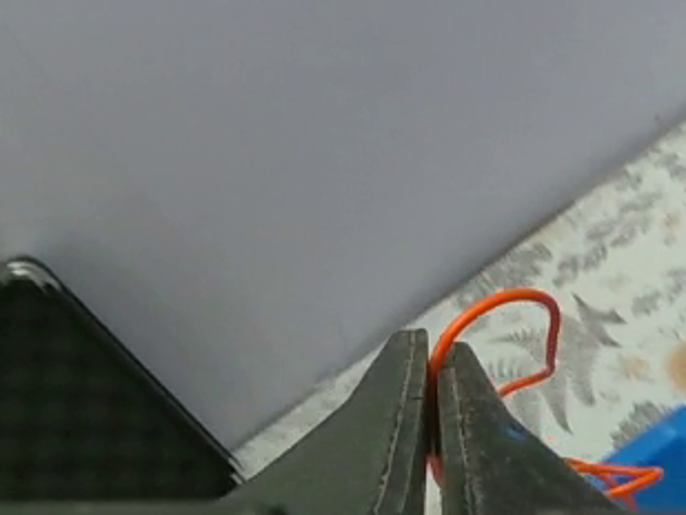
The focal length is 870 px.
**Question:** Report the depth value at the spot at pixel <545, 396>.
**Answer:** 21.7in

**Question:** What's the depth to the spot at pixel <83, 247>?
**Answer:** 21.2in

**Question:** Work out which of the spot at pixel <32, 134> and the spot at pixel <218, 307> is closer to the camera.
**Answer:** The spot at pixel <32, 134>

